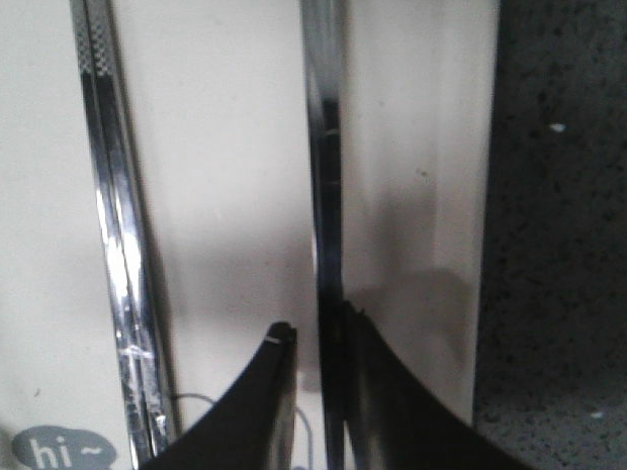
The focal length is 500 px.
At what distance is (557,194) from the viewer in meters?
0.119

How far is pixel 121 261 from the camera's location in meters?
0.132

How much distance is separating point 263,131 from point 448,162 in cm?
4.5

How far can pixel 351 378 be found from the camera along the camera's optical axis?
0.104 m

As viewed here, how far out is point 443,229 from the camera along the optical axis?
12.1 centimetres

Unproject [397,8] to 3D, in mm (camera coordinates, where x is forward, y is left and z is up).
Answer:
(111, -19, 51)

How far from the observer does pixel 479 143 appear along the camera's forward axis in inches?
4.61

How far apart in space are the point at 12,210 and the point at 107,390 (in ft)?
0.182

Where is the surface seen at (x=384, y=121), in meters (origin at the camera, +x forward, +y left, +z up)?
(0.117, -0.017, 0.027)

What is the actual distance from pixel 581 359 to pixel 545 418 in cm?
1.9

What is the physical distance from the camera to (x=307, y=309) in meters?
0.131

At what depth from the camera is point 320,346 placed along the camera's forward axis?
0.129 metres

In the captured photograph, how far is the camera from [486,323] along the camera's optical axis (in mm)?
128

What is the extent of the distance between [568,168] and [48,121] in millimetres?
127

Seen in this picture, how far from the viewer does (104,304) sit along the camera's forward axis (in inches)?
5.35

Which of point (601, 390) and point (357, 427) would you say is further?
point (601, 390)

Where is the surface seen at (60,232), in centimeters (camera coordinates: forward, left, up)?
(13.2, 6.7, 0.1)

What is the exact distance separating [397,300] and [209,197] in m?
0.054

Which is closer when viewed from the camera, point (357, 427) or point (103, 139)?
point (357, 427)

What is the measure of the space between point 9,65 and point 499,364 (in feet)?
0.473

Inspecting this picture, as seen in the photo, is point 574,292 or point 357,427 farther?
point 574,292
